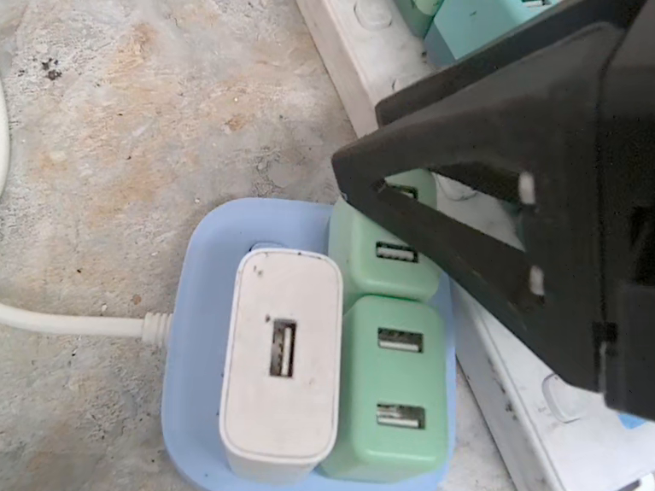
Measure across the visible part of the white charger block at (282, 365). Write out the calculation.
Physical size ≈ 3.0 cm
Edges: (226, 363), (340, 369)
Apparent size = √((340 - 226)² + (369 - 363)²) = 114 px
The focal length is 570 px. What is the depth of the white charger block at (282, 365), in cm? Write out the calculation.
Distance = focal length × physical size / apparent size = 570 × 3.0 / 114 = 15.0 cm
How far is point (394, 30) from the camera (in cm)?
25.3
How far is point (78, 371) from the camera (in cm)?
20.3
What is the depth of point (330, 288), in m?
0.158
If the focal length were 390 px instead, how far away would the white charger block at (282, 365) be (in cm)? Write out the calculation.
Distance = focal length × physical size / apparent size = 390 × 3.0 / 114 = 10.3 cm
